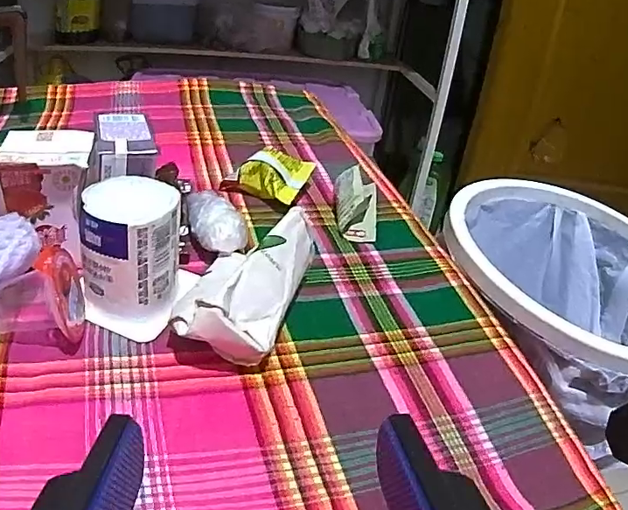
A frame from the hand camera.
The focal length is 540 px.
Question: Point to the crumpled white paper bag, then give the depth in cm. Don't guess: give "skip" if it isn't shown.
Answer: (249, 282), 23.8 cm

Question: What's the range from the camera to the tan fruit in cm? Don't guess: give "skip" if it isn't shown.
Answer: skip

Question: What distance is the spot at pixel (373, 192) from the camera at in cm?
Answer: 41.0

Question: How far does the camera sit from the lined white bin in cm? Don't guess: give "skip" if it isn't shown.
Answer: 48.9

Question: Give the pixel coordinates of the plaid table. Don't guess: give "skip" if it isn't shown.
Answer: (184, 462)

